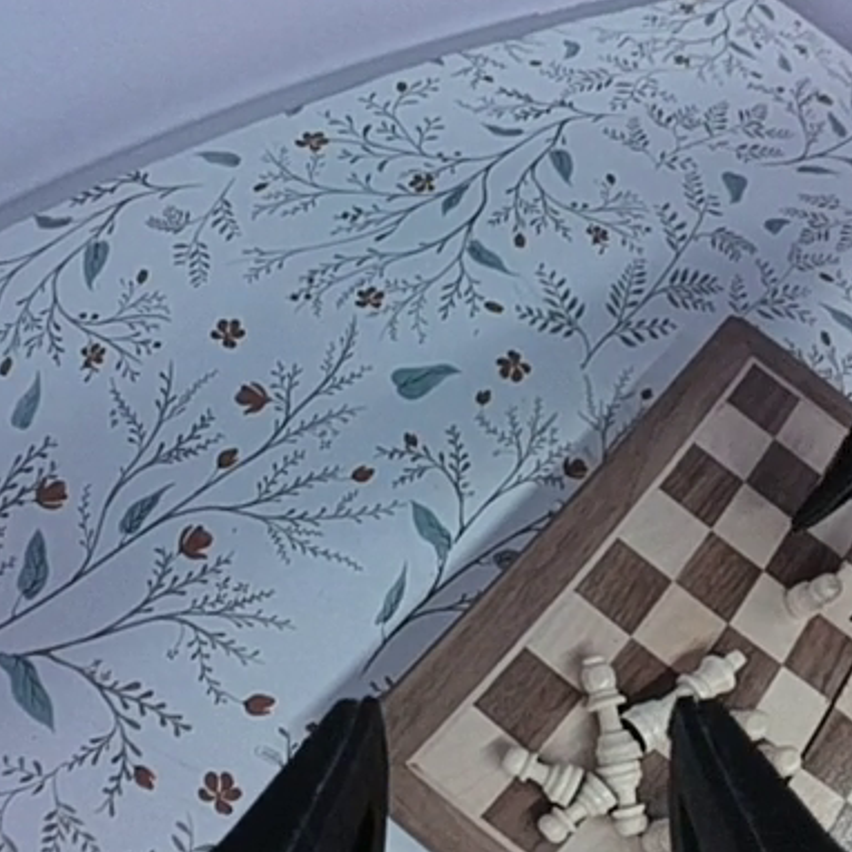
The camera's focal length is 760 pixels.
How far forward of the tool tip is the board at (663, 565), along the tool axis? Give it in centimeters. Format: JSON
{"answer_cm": 17.3}
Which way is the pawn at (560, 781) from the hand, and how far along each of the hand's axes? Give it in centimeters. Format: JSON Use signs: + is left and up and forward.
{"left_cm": -1.1, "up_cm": -14.8, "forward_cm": 8.5}
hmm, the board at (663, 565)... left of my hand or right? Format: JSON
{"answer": "right"}
